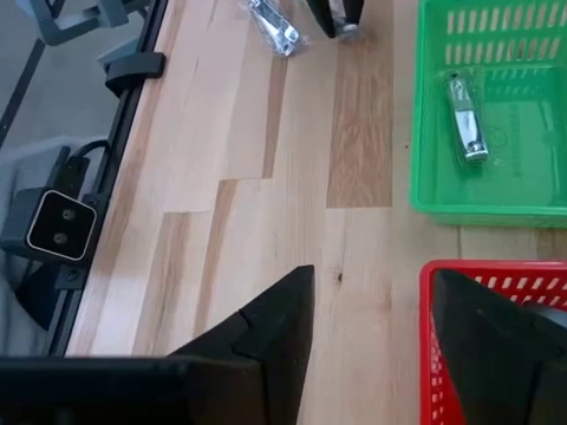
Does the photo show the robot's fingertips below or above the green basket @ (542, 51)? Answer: below
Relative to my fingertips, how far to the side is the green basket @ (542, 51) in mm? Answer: 133 mm right
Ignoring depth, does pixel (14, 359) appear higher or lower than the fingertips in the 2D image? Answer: lower
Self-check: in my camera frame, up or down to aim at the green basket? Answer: up
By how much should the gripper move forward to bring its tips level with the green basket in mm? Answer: about 193 mm
